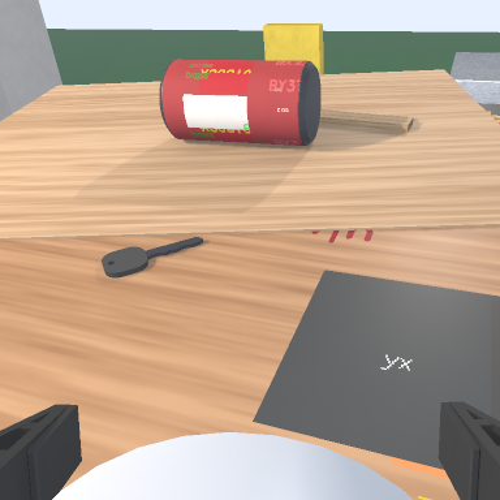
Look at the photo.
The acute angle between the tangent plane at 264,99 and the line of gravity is 21°.
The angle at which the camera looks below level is 32°.
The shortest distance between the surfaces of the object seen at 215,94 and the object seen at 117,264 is 13.3 centimeters.
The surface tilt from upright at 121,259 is 89°.
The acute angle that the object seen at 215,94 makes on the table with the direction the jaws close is 15°.
